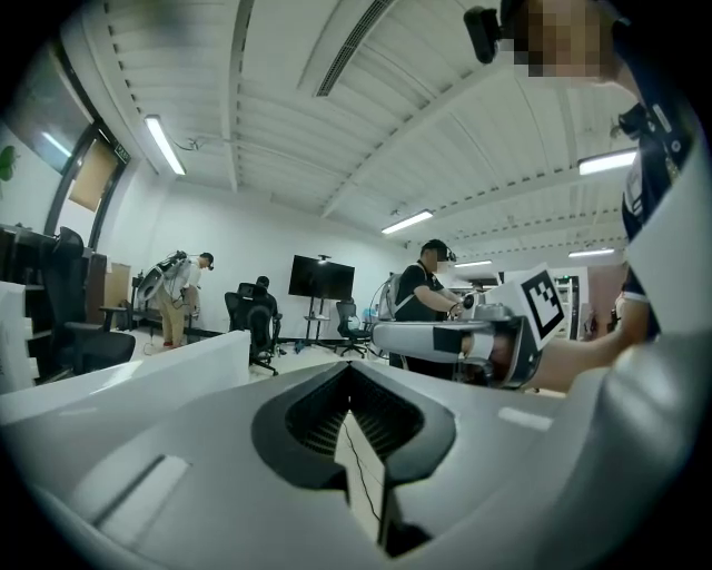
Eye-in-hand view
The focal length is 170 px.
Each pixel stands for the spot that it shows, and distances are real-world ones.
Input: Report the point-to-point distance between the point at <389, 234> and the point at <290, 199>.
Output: A string stretched from the point at <389, 234> to the point at <290, 199> would measure 8.0 feet.
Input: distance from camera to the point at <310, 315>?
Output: From where the picture was taken, the point at <310, 315> is about 10.0 feet away.
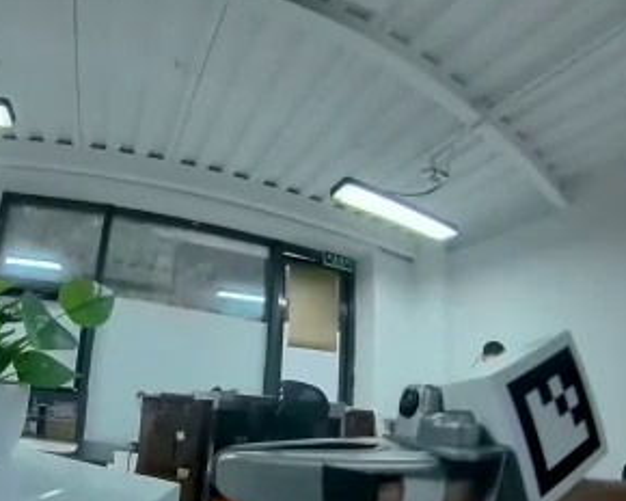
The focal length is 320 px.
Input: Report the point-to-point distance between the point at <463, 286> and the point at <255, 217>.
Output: A string stretched from the point at <463, 286> to the point at <255, 217> would measure 6.9 feet.
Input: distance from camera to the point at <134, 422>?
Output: From where the picture was taken, the point at <134, 422> is about 6.4 feet away.
